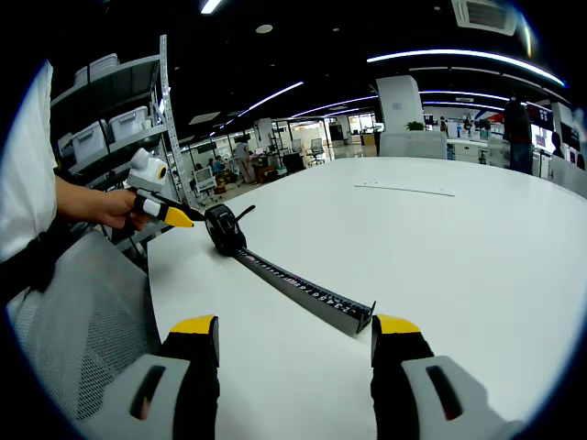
The spot at pixel x=347, y=265 is it farther from camera than the spot at pixel x=330, y=390? Return a boolean.
true
How far off is the spot at pixel x=337, y=285 from whoever took this picture, in cm?
Approximately 21.3 centimeters.
depth from camera for the spot at pixel x=409, y=302
Report lengths in cm.
16.2 centimeters.
need distance the spot at pixel x=265, y=136 to the spot at pixel x=315, y=247
Report lengths in cm.
Roughly 552.1 centimeters.
From the camera, how far is the spot at pixel x=315, y=247, in cm?
30.1 centimeters from the camera.
I'd like the distance from the camera to the spot at pixel x=282, y=127. Report lengths in cm.
Close to 506.7 centimeters.
What's the depth of the spot at pixel x=265, y=136 in this frame, in cm?
508.1 centimeters or so.
What is the Euclidean distance between the spot at pixel x=347, y=265 and the spot at pixel x=337, y=285, in cm?
approx 4.0 centimeters
